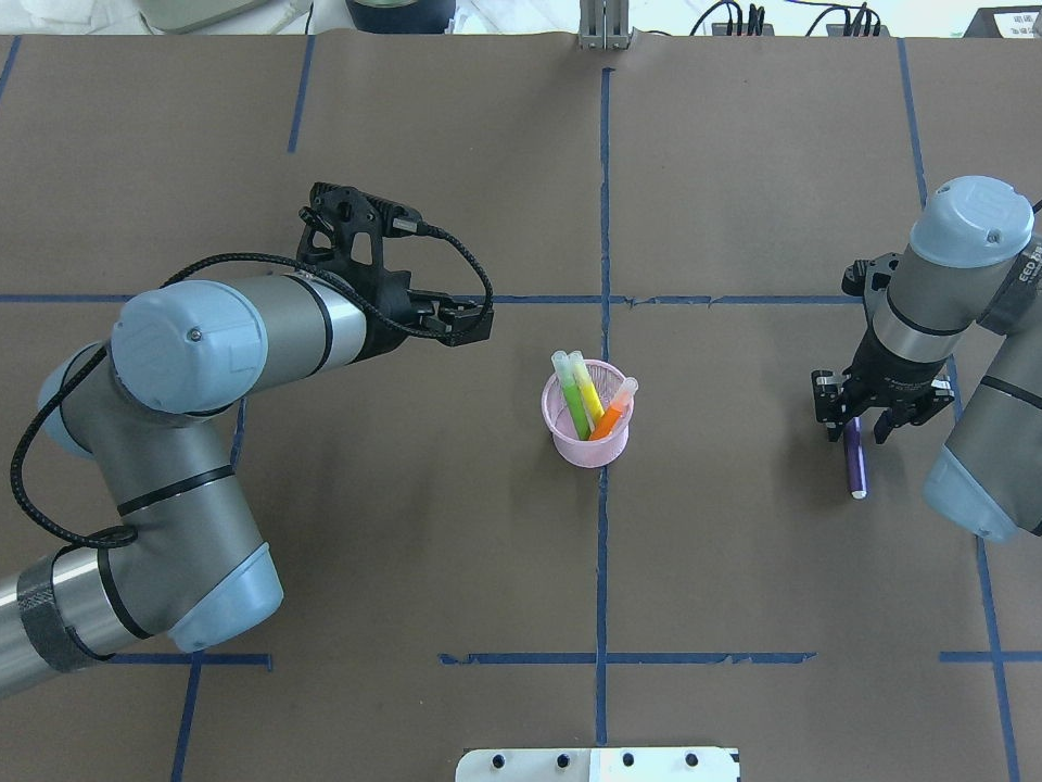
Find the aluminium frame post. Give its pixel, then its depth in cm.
(604, 24), 99.4 cm
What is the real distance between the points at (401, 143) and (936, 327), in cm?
69.9
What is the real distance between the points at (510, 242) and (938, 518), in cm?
58.2
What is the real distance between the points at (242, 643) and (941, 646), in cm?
70.0
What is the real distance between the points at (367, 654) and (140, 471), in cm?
33.9
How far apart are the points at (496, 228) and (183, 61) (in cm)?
50.7
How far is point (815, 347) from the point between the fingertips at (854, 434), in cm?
11.5
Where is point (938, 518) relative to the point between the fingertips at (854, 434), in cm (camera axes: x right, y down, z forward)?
8.3, 8.8, -2.1
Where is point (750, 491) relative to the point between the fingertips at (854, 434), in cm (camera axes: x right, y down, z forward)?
-11.7, 6.0, -1.5
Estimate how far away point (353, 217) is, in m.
0.558
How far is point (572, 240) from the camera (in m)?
0.930
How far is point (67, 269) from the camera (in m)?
0.902
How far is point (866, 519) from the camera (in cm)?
81.1
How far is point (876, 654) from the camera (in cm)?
75.9
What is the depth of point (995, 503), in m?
0.558
